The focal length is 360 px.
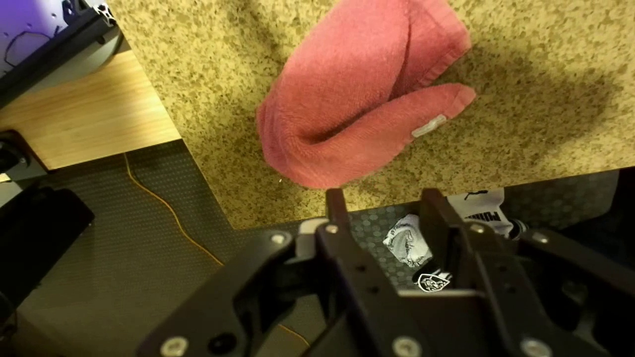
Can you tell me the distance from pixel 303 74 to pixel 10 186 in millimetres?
1841

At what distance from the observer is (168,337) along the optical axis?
80 millimetres

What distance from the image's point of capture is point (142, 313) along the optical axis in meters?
2.150

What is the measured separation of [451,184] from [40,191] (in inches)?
71.66

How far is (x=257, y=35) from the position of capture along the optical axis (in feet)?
0.993

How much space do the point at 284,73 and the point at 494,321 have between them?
0.226m

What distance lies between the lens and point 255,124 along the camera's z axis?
350 mm

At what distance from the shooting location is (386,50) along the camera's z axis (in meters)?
0.265

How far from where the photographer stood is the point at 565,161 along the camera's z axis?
33.5 cm

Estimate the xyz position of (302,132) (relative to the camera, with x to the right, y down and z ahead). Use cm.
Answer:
(-1.3, -3.4, 25.9)

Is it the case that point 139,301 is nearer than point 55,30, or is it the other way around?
point 55,30

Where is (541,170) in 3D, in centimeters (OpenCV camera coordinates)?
(20.9, -0.8, 34.3)

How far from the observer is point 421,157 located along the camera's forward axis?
34.9 cm

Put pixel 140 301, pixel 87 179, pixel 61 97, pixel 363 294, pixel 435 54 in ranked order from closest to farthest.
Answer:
pixel 363 294
pixel 435 54
pixel 61 97
pixel 87 179
pixel 140 301

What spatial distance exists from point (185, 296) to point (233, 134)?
1.909m

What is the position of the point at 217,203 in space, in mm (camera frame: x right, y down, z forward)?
(-452, 106, 1605)

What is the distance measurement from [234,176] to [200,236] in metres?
1.451

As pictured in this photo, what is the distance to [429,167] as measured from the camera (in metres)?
0.355

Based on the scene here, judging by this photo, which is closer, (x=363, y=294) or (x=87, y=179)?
(x=363, y=294)

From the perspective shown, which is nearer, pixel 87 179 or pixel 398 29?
pixel 398 29

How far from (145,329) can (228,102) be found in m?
2.379

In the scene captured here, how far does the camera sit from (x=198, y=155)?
37.8 centimetres

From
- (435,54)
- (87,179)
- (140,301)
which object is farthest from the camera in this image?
(140,301)
